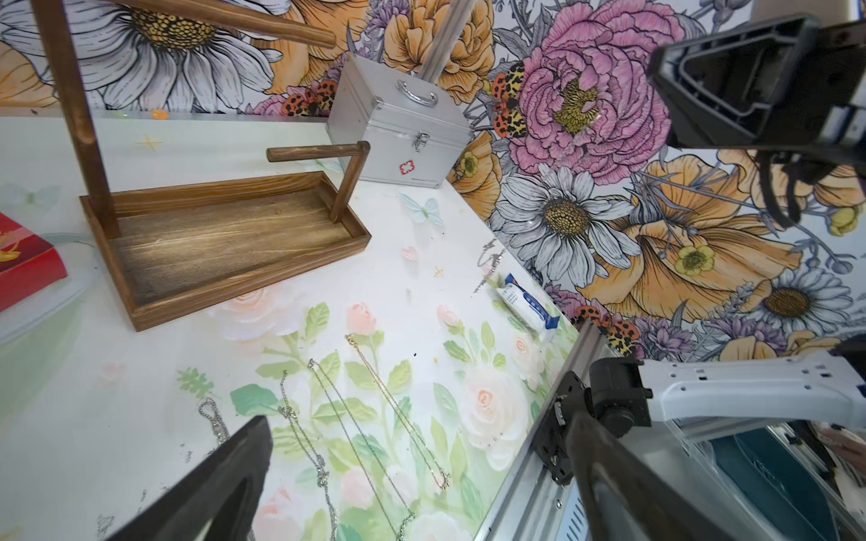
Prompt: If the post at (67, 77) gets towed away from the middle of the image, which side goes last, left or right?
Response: right

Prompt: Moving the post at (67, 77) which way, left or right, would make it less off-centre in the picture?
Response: right

